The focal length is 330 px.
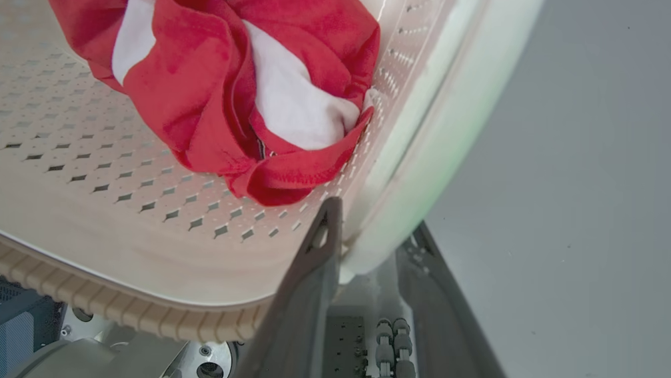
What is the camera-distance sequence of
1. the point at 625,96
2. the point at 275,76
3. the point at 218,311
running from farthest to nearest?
the point at 625,96, the point at 275,76, the point at 218,311

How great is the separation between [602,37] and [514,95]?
122 mm

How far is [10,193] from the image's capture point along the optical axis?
5.72 inches

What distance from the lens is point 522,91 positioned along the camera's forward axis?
36.6 cm

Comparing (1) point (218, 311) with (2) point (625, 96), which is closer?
(1) point (218, 311)

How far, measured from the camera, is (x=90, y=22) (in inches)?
7.77

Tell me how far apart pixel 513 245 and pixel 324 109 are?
337mm

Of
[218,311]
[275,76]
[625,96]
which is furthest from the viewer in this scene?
[625,96]

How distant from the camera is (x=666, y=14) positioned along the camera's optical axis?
333 mm

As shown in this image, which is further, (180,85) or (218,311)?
(180,85)

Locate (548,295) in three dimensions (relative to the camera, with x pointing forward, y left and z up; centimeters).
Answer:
(40.1, -27.6, -13.9)

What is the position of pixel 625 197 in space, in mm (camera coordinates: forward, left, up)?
(371, -360, -10)

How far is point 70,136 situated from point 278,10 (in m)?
0.133

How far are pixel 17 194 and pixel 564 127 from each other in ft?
1.547

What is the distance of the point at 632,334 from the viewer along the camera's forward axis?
390 mm

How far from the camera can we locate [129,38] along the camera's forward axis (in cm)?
19.0

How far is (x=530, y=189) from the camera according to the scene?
38.2 centimetres

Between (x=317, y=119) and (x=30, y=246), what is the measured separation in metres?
0.130

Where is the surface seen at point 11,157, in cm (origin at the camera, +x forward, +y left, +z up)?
(16.0, 15.4, 1.5)

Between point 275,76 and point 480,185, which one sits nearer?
point 275,76

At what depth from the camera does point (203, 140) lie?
179mm

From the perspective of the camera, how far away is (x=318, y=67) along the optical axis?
0.177m

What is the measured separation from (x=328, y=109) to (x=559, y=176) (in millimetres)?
343
